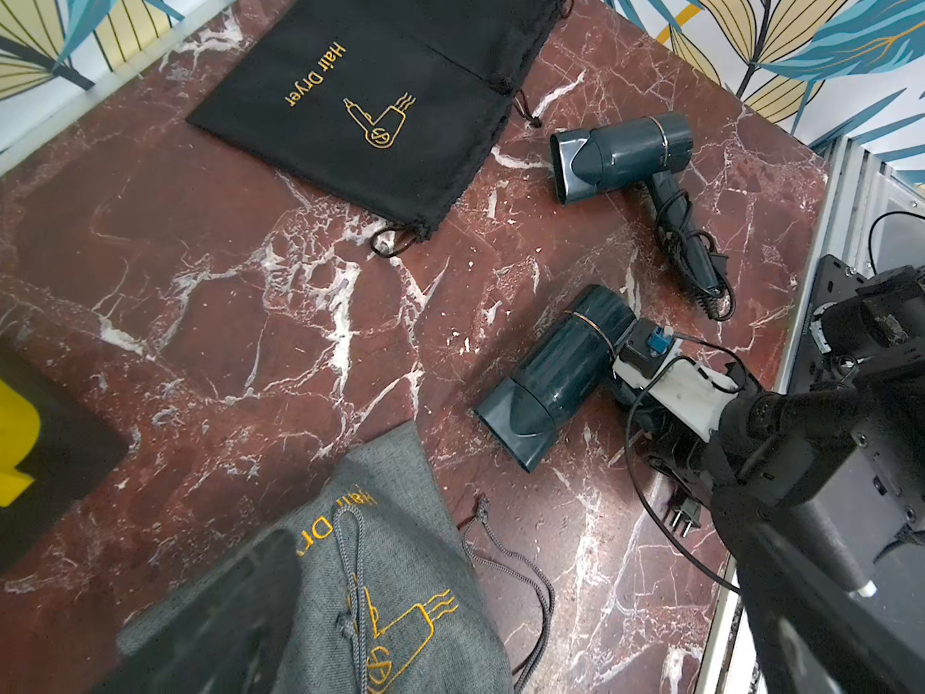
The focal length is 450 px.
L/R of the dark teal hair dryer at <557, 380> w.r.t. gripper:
right
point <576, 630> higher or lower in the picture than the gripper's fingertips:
lower
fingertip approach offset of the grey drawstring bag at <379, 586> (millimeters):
115
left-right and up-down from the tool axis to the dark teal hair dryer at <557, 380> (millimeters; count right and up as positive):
32, -142
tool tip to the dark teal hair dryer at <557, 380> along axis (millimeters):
240
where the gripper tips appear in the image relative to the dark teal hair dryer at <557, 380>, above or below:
below
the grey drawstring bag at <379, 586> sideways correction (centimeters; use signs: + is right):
-8.9
